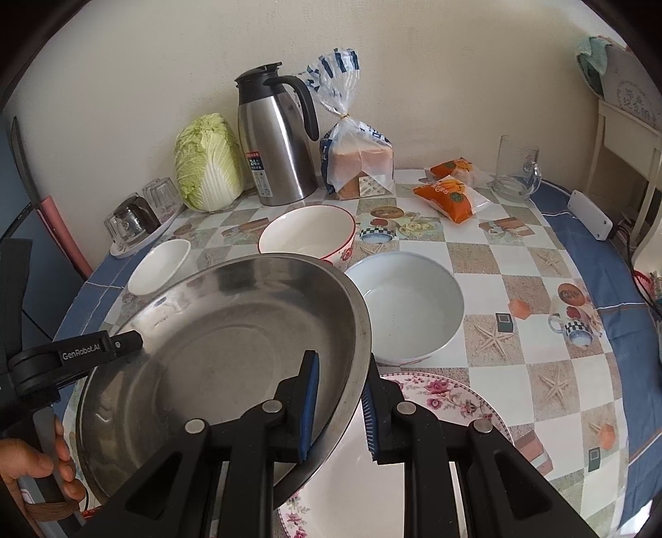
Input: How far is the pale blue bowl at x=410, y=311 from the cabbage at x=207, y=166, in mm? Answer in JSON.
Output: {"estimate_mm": 443}
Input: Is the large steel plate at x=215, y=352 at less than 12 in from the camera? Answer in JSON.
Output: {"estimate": true}
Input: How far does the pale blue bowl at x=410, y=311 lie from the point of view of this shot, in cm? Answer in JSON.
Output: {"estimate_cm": 24.3}
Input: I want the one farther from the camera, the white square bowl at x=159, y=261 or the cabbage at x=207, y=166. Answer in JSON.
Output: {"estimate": "cabbage"}
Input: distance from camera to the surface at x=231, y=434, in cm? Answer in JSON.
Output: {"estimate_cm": 6.8}
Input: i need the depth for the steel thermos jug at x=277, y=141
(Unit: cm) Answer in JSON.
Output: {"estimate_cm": 38.3}
